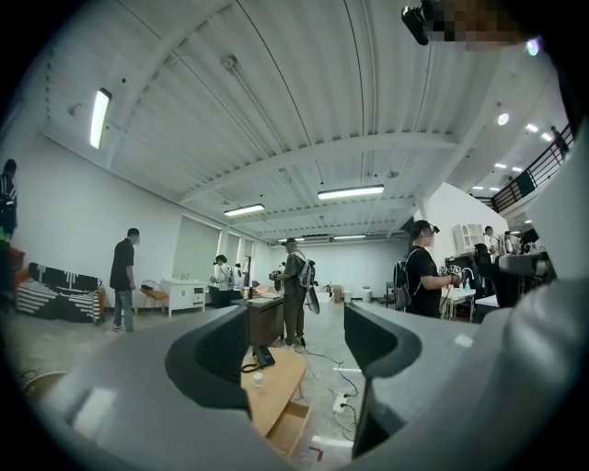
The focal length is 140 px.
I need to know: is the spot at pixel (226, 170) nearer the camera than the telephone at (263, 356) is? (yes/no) No
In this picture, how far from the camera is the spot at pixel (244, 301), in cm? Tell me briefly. In this image, the depth of the spot at pixel (244, 301) is roughly 177.3 cm.
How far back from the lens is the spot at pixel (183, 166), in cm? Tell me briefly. The spot at pixel (183, 166) appears at a camera distance of 191.3 cm.
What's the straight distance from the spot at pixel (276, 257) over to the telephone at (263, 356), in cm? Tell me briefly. The distance from the spot at pixel (276, 257) to the telephone at (263, 356) is 454.0 cm.
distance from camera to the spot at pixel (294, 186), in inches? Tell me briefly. The z-distance from the camera to the spot at pixel (294, 186) is 106.5 in.
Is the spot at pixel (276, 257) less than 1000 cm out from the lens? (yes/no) Yes
